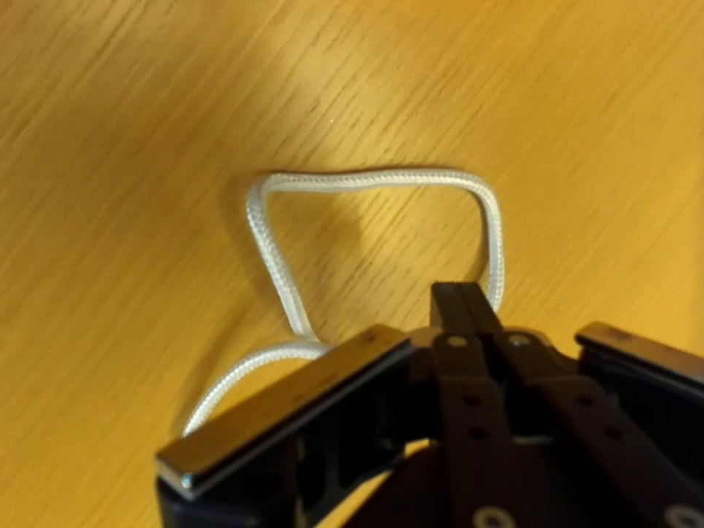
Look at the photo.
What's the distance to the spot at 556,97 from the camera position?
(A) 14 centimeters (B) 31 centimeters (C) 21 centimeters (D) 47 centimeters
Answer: (C) 21 centimeters
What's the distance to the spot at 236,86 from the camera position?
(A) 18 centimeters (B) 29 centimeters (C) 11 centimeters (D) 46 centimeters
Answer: (A) 18 centimeters
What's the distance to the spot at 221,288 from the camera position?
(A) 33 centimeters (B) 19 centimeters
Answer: (B) 19 centimeters
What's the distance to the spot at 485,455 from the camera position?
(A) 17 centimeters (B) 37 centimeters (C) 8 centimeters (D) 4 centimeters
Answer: (C) 8 centimeters
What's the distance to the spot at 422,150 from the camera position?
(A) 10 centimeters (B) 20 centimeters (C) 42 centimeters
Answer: (B) 20 centimeters
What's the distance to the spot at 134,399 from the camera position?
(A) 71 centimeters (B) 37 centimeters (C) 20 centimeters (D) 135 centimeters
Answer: (C) 20 centimeters
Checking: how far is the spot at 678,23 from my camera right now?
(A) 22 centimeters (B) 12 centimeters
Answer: (A) 22 centimeters
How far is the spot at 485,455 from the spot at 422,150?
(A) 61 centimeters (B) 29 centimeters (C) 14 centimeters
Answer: (C) 14 centimeters
